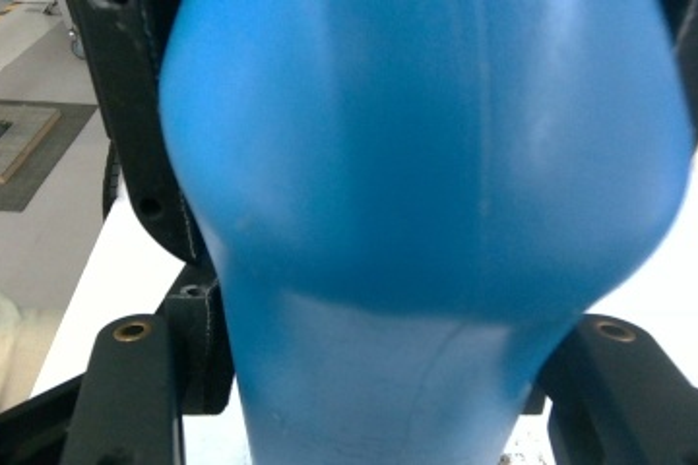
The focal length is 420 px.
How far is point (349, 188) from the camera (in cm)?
4.1
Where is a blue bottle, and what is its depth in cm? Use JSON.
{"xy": [431, 150], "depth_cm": 3.9}
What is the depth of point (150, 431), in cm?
5.1
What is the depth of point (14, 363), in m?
0.349
